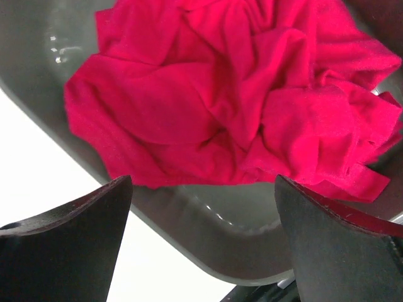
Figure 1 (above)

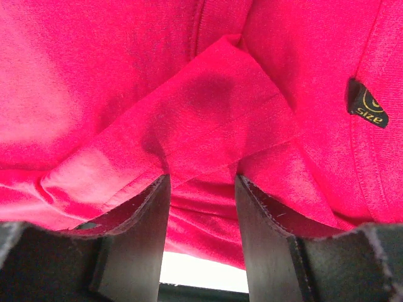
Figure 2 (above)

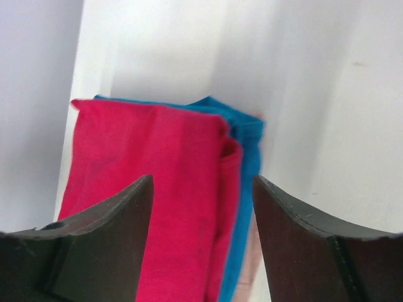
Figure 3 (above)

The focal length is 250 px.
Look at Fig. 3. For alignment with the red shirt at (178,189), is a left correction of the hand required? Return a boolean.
True
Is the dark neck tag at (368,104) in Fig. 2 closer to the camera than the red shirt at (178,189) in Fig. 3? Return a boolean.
True
